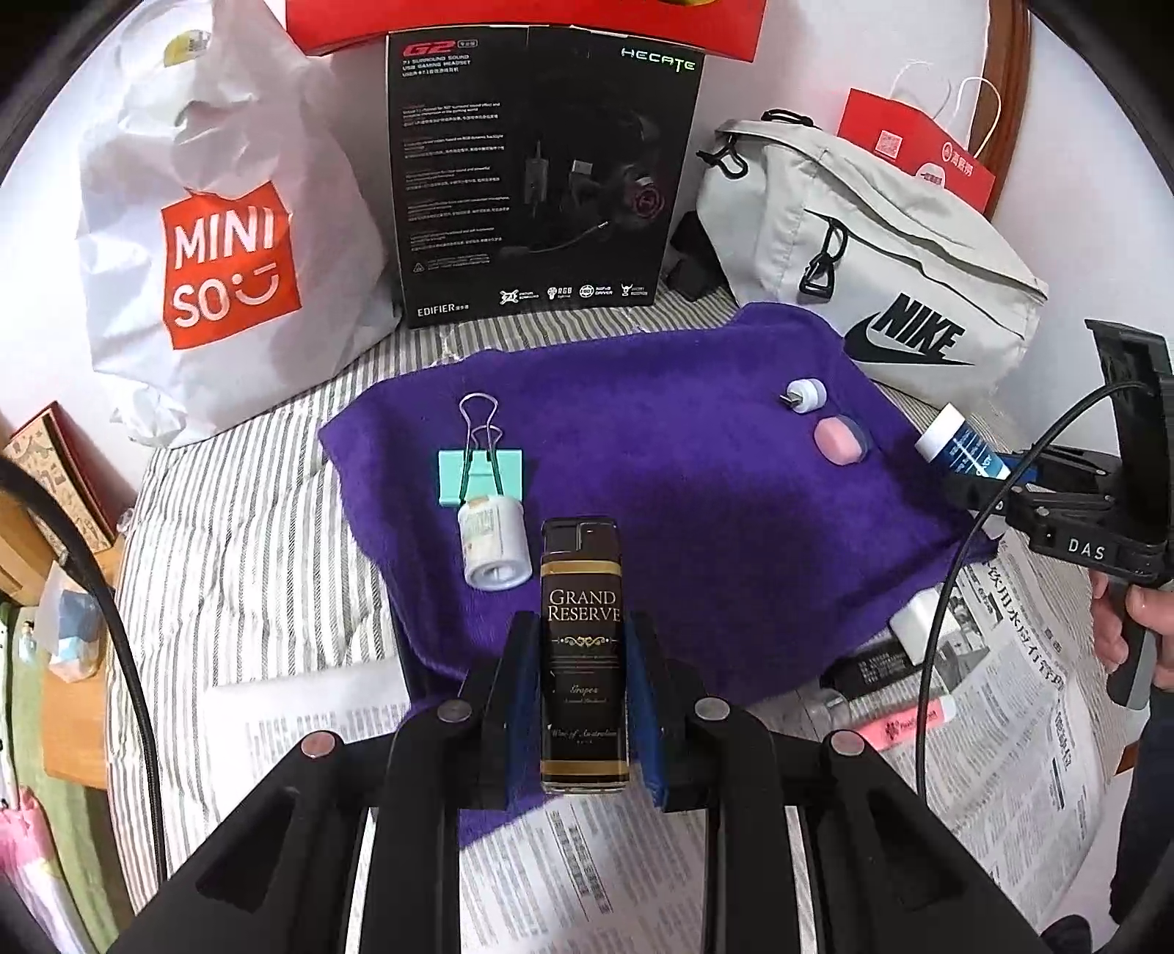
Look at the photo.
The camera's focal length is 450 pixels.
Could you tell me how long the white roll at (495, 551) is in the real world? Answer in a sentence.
It comes to about 4.1 cm.

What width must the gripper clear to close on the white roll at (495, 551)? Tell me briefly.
The white roll at (495, 551): about 2.7 cm.

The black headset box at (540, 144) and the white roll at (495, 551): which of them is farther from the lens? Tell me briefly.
The black headset box, by depth.

